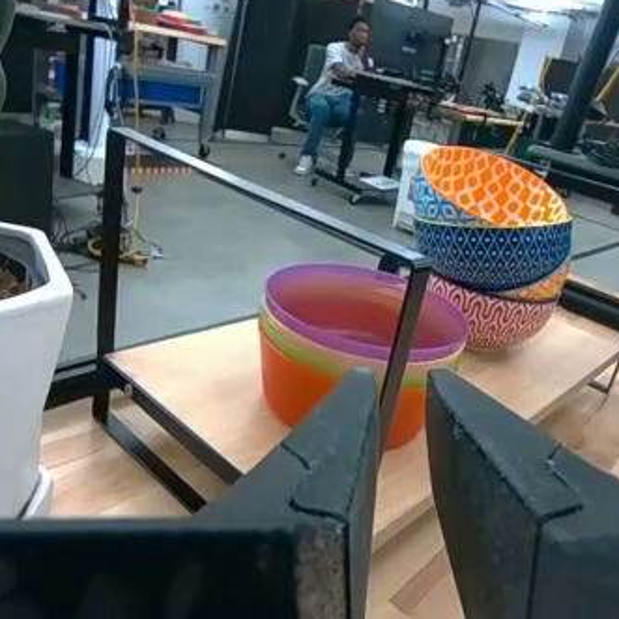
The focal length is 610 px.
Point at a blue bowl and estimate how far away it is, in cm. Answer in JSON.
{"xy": [494, 260], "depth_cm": 41.7}
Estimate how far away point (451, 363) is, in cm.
32.5
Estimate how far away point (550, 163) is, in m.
1.158
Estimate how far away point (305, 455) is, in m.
0.072
